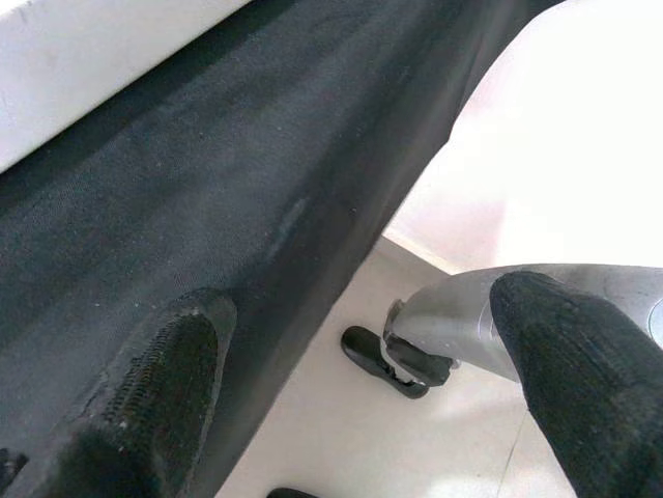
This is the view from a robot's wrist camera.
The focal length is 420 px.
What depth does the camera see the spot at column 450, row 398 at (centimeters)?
81.0 centimeters
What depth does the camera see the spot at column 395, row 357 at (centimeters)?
61.1 centimeters
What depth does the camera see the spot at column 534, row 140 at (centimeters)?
51.8 centimeters
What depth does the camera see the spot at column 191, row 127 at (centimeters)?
13.1 centimeters
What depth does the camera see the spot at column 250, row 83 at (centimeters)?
14.3 centimeters
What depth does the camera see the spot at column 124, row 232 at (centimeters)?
11.6 centimeters
